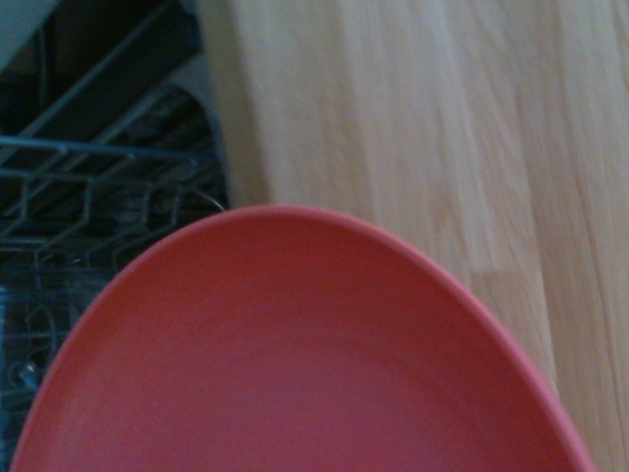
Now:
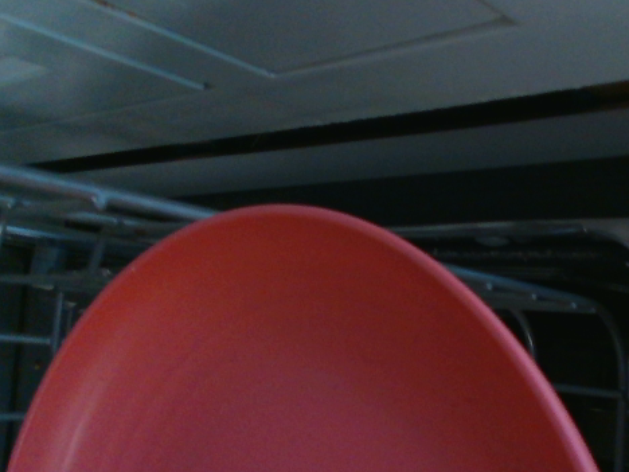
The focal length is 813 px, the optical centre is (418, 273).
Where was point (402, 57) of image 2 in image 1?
out of view
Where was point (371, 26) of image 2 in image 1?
out of view
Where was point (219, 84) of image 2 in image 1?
out of view
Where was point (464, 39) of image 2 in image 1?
out of view
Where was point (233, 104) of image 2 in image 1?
out of view
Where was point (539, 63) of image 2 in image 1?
out of view
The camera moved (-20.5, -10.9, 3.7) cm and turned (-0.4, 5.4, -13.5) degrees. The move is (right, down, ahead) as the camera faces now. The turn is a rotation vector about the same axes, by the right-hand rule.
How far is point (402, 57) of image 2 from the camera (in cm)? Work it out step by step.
Match in image 1: out of view, so can't triangulate
Depth by eye ≈ 31.9 cm
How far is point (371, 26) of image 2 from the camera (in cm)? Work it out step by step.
Match in image 1: out of view, so can't triangulate
Depth by eye ≈ 29.3 cm
